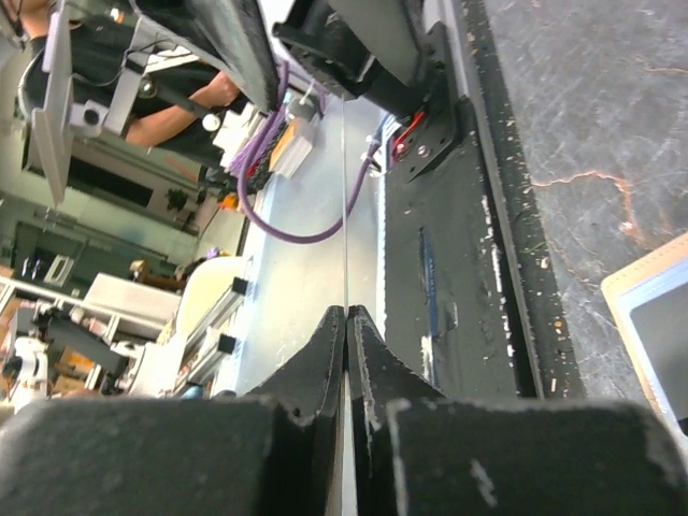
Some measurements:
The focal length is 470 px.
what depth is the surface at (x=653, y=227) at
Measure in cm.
Close to 21.1 cm.
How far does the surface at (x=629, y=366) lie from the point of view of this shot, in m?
Depth: 0.197 m.
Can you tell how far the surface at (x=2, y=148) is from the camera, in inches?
That's 173.0 in.
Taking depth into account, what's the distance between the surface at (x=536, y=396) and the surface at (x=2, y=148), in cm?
Approximately 542.8 cm.
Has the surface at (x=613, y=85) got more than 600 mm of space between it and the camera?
no
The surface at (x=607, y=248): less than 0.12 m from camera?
no
